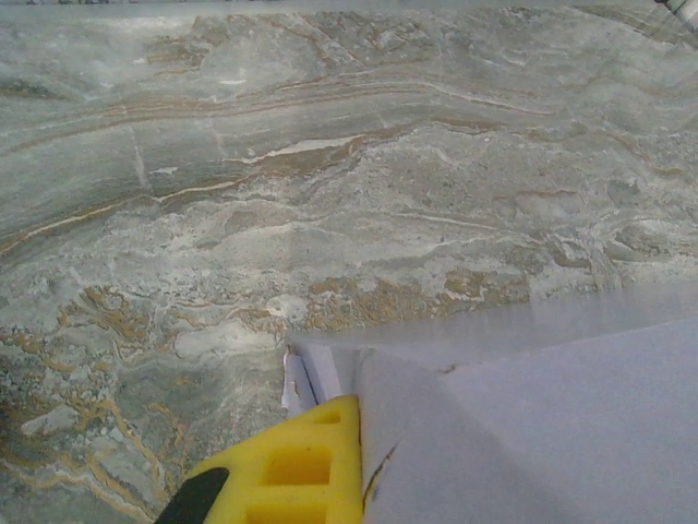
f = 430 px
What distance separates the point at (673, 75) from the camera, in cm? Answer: 38.2 cm or so.
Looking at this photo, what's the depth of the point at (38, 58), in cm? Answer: Somewhere near 21.3 cm.
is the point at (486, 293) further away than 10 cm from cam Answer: yep
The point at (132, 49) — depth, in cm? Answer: Around 23.1 cm.
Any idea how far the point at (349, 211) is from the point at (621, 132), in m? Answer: That's roughly 0.236 m.
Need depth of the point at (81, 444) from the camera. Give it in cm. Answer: Somewhere near 14.7 cm.
